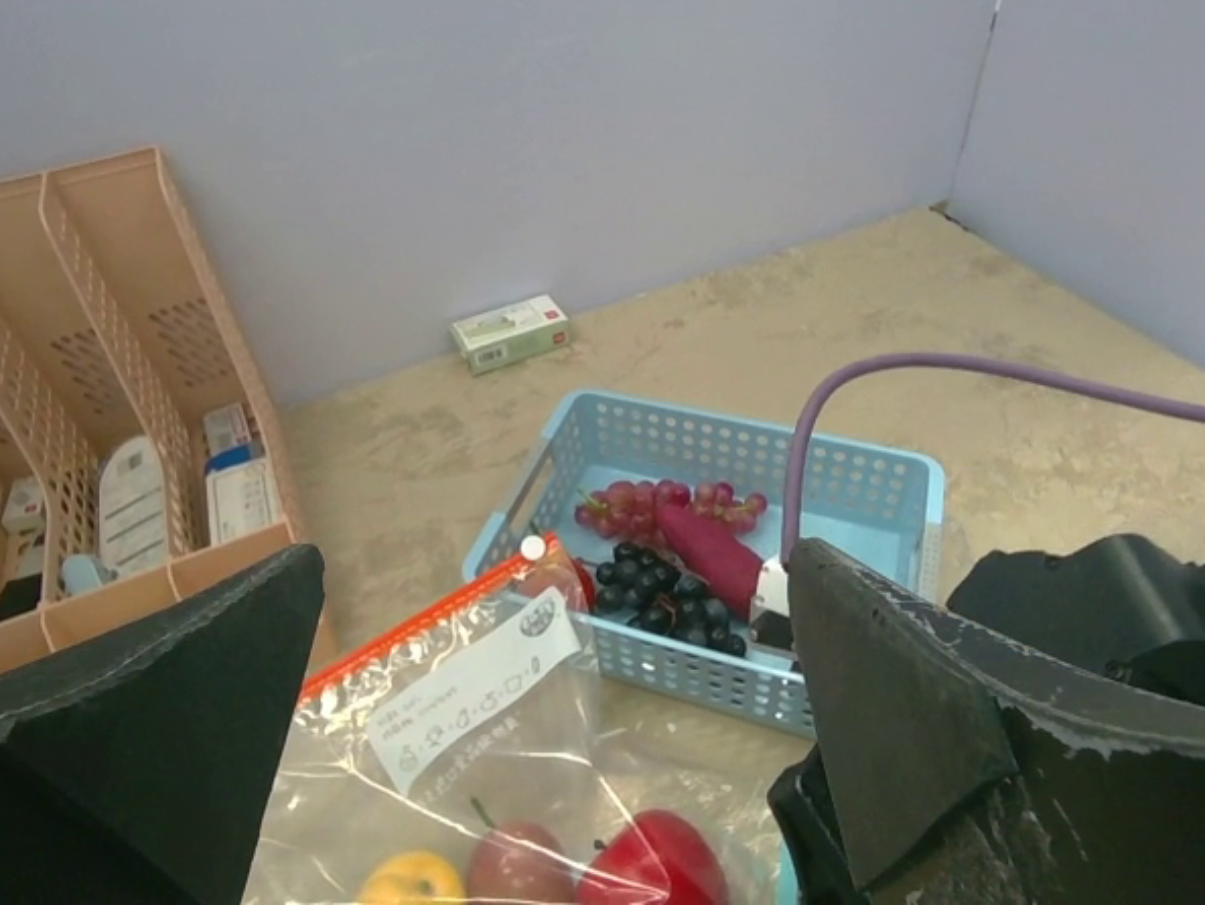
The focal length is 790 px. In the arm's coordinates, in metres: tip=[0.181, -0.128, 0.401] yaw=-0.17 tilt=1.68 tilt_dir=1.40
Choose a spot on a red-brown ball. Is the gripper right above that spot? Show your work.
Red-brown ball: at (520, 867)
Spot straight below the gripper: below the picture
Offset right in the picture ≈ -0.052 m
Offset up in the picture ≈ 0.063 m
Picture right, in the arm's axes = (cos(yaw), sin(yaw)) = (cos(-0.17), sin(-0.17)) = (0.986, -0.169)
Picture up, in the arm's axes = (-sin(yaw), cos(yaw)) = (0.169, 0.986)
Move = offset right · picture right + offset up · picture up = -0.052 · (0.986, -0.169) + 0.063 · (0.169, 0.986) = (-0.041, 0.071) m
Target = tip + move = (0.181, -0.128) + (-0.041, 0.071) = (0.140, -0.057) m
Distance to move = √((-0.041)² + 0.071²) = 0.082 m
Lined up (within 0.02 m)? 0.082 ≥ 0.02, so no
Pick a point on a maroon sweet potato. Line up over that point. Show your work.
Maroon sweet potato: at (719, 550)
Spot straight below the gripper: below the picture
Offset right in the picture ≈ 0.077 m
Offset up in the picture ≈ 0.269 m
Picture right, in the arm's axes = (cos(yaw), sin(yaw)) = (cos(-0.17), sin(-0.17)) = (0.986, -0.169)
Picture up, in the arm's axes = (-sin(yaw), cos(yaw)) = (0.169, 0.986)
Move = offset right · picture right + offset up · picture up = 0.077 · (0.986, -0.169) + 0.269 · (0.169, 0.986) = (0.121, 0.252) m
Target = tip + move = (0.181, -0.128) + (0.121, 0.252) = (0.302, 0.124) m
Distance to move = √(0.121² + 0.252²) = 0.280 m
Lined up before moving (within 0.02 m)? 0.280 ≥ 0.02, so no
